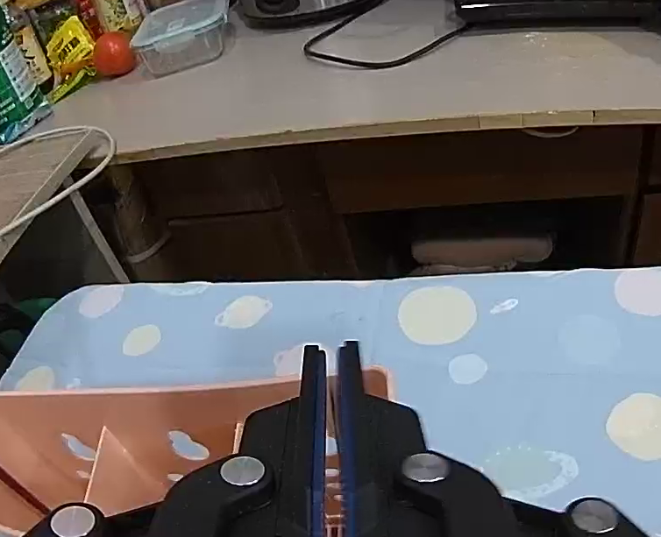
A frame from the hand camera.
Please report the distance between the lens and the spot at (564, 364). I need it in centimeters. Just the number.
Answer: 31.9
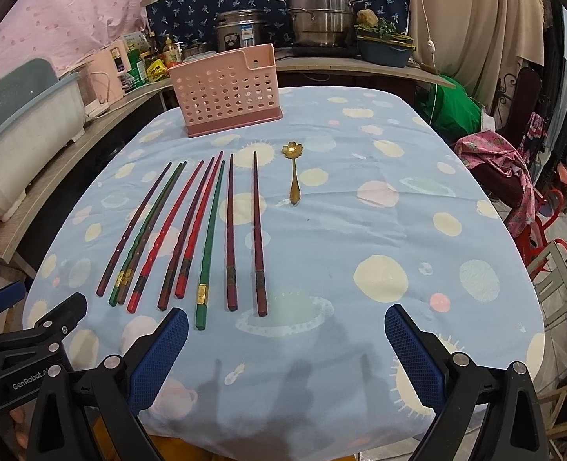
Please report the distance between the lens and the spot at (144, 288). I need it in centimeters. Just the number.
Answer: 20.9
